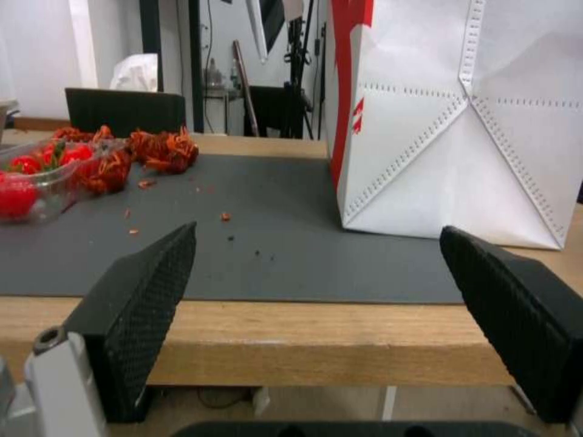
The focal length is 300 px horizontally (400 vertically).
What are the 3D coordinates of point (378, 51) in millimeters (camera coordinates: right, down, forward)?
(65, -99, 226)

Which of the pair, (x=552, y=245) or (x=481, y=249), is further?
(x=552, y=245)

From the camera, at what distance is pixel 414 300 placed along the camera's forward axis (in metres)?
0.175

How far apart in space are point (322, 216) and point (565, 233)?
0.201 m

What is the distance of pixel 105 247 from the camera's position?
224mm

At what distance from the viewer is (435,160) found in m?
0.239

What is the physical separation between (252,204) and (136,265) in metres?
0.226

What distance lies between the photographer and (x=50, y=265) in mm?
199

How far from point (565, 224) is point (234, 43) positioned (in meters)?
2.748

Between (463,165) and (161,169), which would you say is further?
(161,169)

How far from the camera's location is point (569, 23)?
0.212m

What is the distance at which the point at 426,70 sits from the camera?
227 millimetres

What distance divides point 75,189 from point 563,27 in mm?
434

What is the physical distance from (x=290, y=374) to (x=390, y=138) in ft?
0.537

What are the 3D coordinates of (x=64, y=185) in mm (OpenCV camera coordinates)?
(-219, -26, 275)

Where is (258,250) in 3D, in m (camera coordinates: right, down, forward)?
(-0.028, 0.017, 0.224)

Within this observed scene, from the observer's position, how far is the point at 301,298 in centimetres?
17.3

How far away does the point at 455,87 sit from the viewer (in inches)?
8.96

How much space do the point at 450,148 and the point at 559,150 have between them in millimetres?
81

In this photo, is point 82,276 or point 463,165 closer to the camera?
point 82,276

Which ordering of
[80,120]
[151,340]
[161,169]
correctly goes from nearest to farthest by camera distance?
1. [151,340]
2. [161,169]
3. [80,120]

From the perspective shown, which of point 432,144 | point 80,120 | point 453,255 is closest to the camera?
point 453,255

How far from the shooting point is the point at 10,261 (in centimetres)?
20.5
